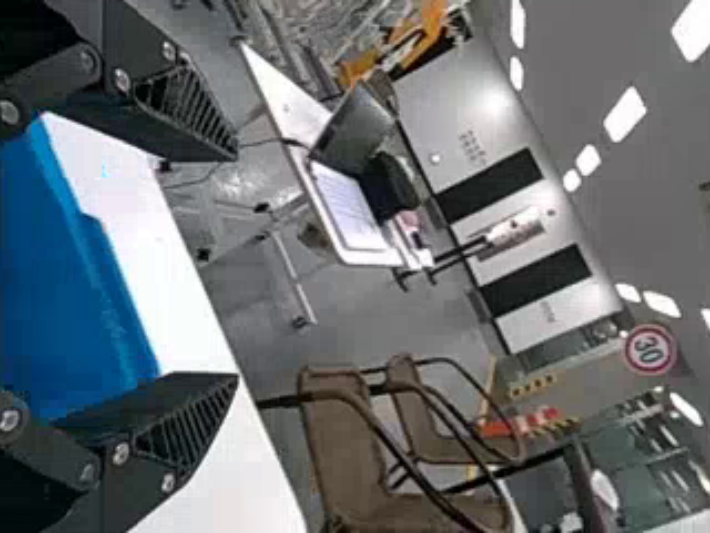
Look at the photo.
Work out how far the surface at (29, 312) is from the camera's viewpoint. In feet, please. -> 1.0 feet
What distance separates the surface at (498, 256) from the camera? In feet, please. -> 28.2 feet
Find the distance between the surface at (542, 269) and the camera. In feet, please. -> 28.1 feet
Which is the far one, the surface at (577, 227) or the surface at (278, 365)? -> The surface at (577, 227)
